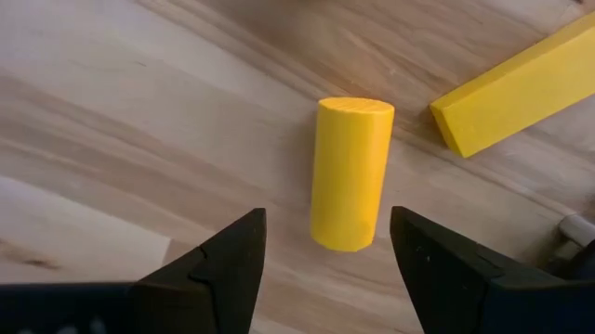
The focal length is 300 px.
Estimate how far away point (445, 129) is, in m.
0.127
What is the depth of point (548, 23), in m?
0.120
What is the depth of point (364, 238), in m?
0.125
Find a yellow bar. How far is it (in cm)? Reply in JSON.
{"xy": [354, 122], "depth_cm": 10.6}
